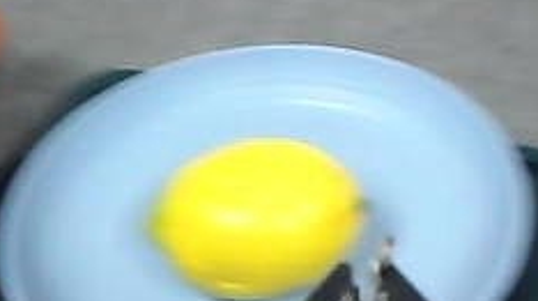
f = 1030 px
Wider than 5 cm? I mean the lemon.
yes
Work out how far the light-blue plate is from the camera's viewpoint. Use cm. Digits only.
39.2
